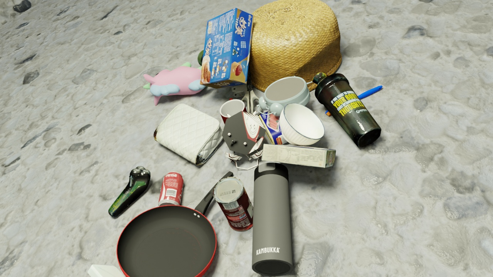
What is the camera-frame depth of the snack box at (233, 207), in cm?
79.3
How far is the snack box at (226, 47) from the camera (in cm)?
104.6
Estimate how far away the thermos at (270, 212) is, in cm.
77.6
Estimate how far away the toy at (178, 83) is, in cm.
118.8
